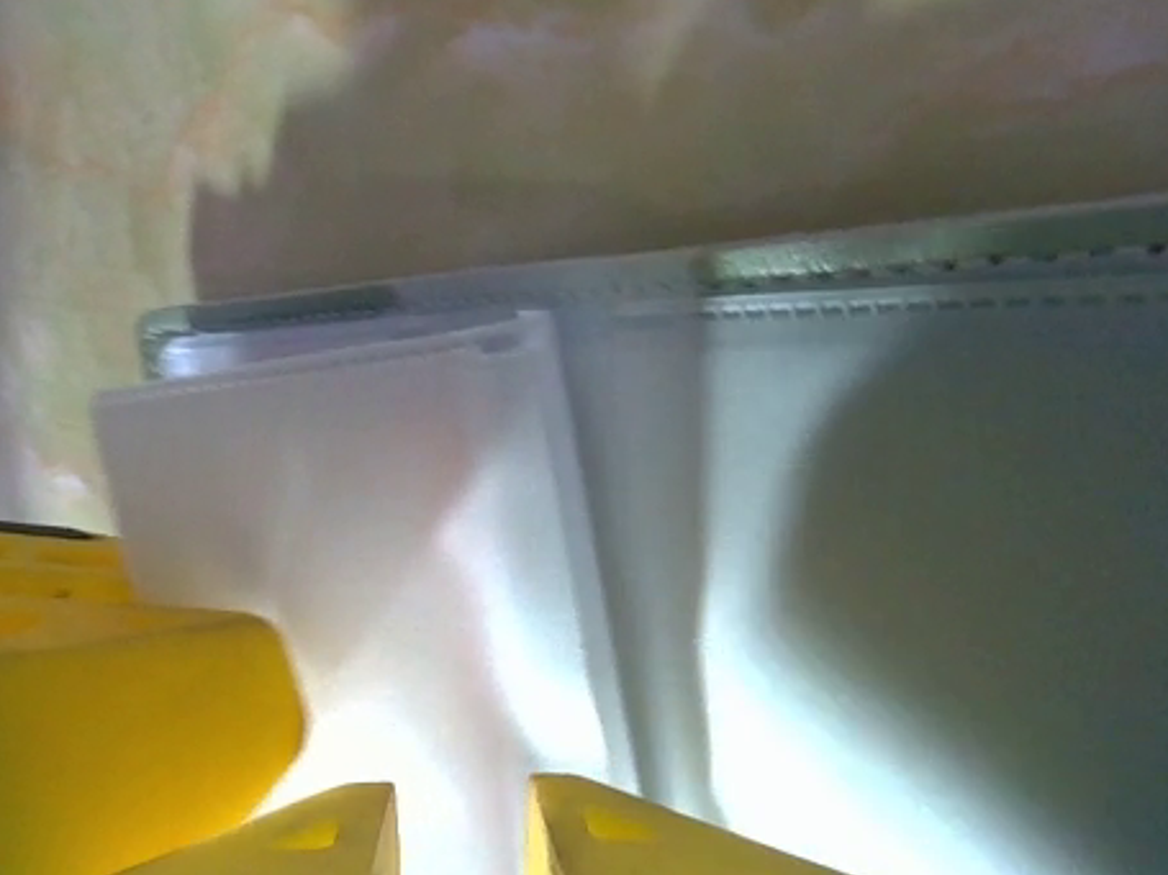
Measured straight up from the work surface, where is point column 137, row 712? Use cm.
It's 4.6 cm up.
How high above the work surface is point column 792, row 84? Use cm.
Its height is 0.0 cm.
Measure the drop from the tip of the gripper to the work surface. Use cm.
I'd estimate 2.5 cm.
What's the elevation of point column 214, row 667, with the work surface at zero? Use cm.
It's 3.6 cm up.
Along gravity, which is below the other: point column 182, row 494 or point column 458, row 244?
Point column 458, row 244 is lower.
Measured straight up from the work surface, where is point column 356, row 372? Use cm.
It's 1.9 cm up.
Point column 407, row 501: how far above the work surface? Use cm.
Its height is 1.6 cm.
